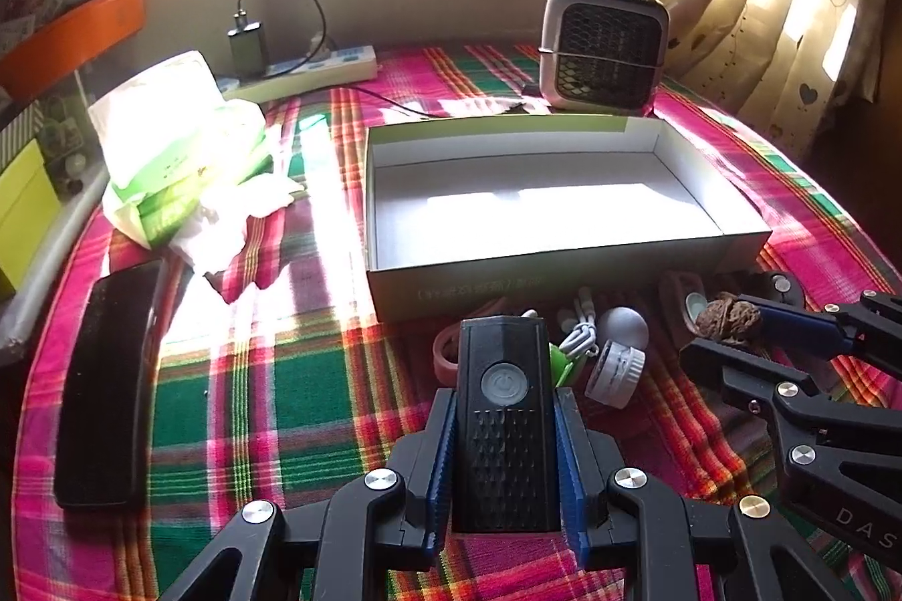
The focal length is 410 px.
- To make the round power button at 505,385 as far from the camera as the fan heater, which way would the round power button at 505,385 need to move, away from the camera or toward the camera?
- away from the camera
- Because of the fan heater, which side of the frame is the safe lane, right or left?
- left
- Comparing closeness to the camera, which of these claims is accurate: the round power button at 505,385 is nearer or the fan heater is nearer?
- the round power button is nearer
